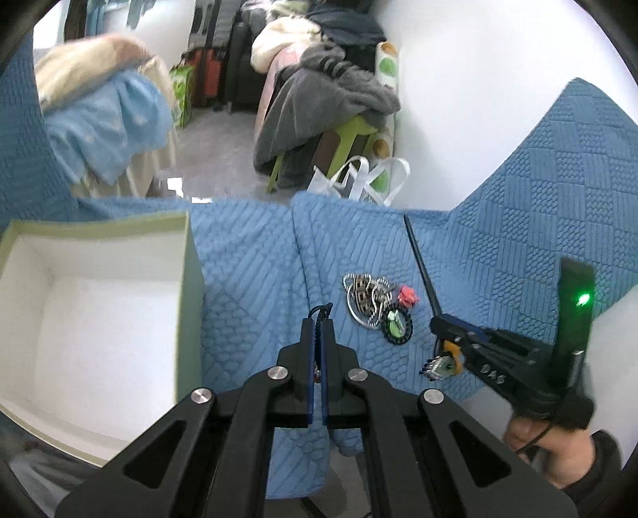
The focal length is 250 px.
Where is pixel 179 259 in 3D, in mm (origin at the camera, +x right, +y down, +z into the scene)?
(-121, -4, 195)

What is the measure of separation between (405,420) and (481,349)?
0.12 meters

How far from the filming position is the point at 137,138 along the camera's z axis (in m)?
0.41

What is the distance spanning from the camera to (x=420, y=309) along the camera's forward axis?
319 mm

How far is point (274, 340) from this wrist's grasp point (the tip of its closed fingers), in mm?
119

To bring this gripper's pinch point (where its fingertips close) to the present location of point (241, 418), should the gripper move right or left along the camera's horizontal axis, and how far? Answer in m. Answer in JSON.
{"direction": "left", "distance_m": 0.021}

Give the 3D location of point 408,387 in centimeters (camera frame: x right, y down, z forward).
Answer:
(10.8, 14.6, 24.7)

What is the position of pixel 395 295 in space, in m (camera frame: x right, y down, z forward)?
(0.107, 0.043, 0.317)

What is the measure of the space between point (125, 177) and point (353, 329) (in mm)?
598

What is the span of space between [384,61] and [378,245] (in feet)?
2.87

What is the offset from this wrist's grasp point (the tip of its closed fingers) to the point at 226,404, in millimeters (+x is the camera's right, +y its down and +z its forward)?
(-29, 11, -64)

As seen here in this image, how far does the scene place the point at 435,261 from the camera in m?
0.39

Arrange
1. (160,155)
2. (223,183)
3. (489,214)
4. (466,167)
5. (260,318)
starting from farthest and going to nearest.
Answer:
(223,183) → (160,155) → (466,167) → (489,214) → (260,318)

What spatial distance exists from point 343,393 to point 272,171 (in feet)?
2.98

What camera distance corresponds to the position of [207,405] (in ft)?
0.20

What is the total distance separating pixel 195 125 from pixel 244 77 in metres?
0.39

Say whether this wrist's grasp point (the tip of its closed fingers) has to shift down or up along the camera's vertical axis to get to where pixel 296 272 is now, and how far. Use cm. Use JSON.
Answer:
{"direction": "up", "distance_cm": 2.4}

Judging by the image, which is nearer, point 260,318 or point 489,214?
point 260,318

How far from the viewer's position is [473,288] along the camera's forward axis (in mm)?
389

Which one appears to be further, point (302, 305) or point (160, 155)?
point (160, 155)

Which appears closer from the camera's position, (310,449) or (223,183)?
(310,449)

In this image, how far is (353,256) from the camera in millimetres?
331

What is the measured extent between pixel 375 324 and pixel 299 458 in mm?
172

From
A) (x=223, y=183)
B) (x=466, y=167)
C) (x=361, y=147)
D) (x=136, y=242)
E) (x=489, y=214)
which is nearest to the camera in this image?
(x=136, y=242)

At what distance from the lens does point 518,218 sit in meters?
0.33

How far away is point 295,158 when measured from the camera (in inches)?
32.79

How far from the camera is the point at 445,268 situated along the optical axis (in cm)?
39.5
